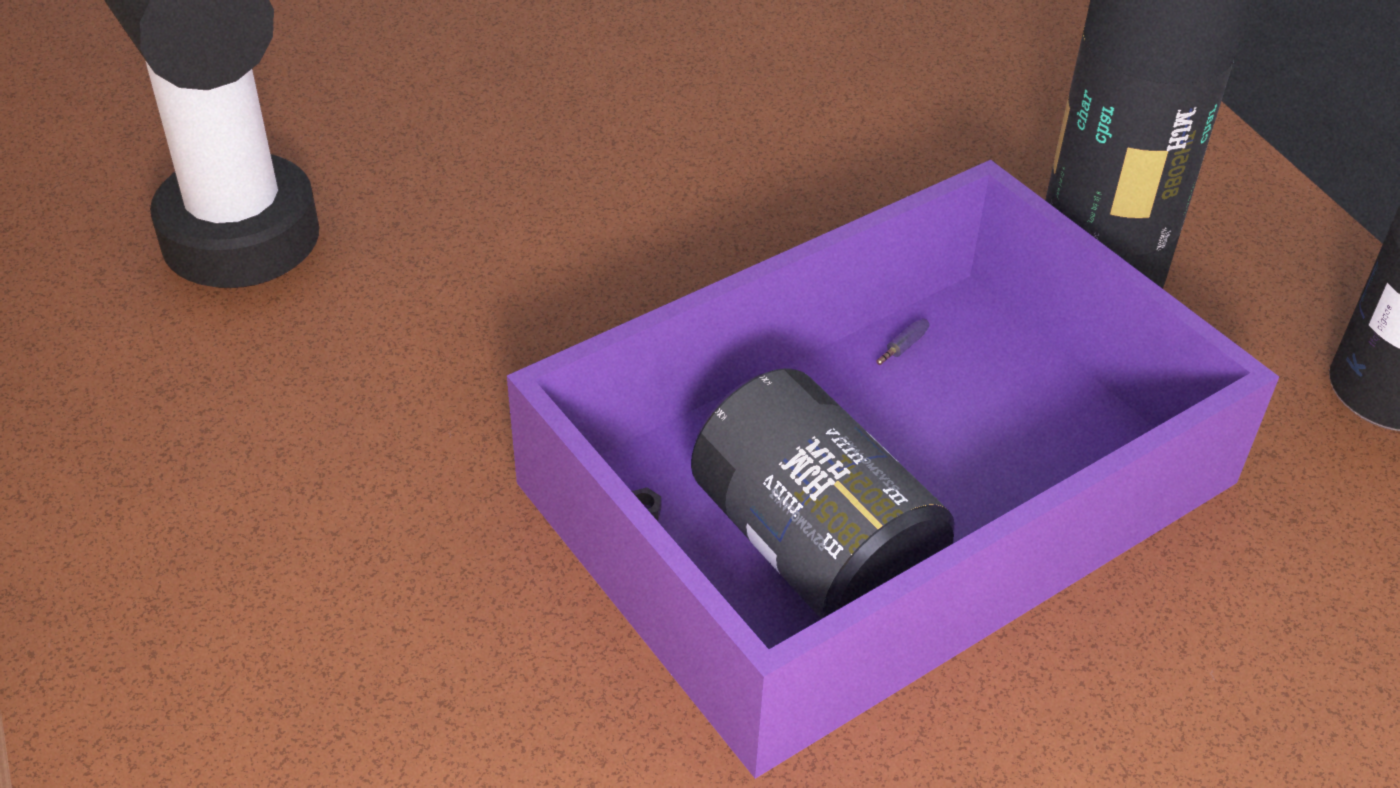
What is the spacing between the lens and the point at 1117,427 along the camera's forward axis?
31.86 inches

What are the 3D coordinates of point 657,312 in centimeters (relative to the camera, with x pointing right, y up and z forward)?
(-2.1, 3.9, 75.7)

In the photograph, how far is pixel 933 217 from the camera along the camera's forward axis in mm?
833

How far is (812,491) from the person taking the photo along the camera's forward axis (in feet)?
2.241

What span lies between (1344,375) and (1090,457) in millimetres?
146

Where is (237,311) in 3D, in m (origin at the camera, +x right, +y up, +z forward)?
(-0.254, 0.045, 0.861)

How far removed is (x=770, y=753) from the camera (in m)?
0.658

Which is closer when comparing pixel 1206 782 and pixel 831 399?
pixel 1206 782

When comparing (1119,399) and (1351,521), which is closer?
(1351,521)

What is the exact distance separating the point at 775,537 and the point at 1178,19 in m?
0.314

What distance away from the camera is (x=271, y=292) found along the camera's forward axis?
0.873 meters

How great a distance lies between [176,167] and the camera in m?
0.845

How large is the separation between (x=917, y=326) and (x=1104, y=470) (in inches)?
7.14

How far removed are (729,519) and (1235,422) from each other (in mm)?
243

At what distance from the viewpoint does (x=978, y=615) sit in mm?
698

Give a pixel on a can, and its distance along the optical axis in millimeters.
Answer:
(815, 490), 683 millimeters

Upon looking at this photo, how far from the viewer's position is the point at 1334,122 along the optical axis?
81.00 inches
